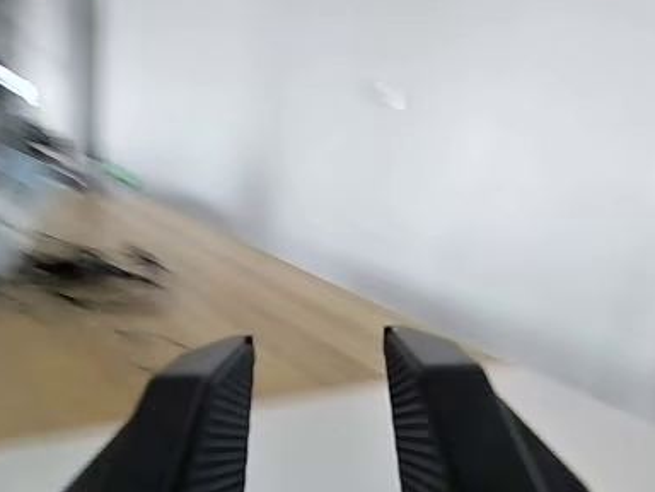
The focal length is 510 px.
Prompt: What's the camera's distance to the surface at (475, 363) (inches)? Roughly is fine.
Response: The surface at (475, 363) sits about 3 in away.

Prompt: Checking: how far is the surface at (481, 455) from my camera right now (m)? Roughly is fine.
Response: Maybe 0.06 m.

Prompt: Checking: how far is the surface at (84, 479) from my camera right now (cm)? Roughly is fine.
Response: 6 cm from the camera.

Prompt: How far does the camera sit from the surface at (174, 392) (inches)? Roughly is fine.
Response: Somewhere near 3 in.

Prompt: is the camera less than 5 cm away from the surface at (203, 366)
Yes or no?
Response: No.

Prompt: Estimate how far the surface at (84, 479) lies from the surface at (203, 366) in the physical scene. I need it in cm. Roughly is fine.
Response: Looks like 2 cm.

